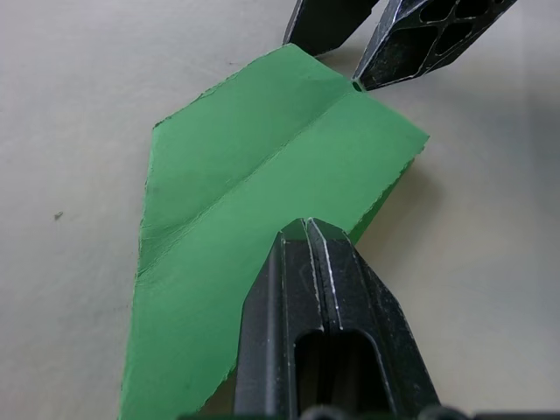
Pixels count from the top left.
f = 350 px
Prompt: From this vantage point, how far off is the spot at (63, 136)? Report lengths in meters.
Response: 0.128 meters.

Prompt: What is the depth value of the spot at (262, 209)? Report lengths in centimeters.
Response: 10.7 centimeters.

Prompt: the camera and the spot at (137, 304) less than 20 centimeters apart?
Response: Yes.

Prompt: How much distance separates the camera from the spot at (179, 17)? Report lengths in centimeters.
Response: 16.8 centimeters.

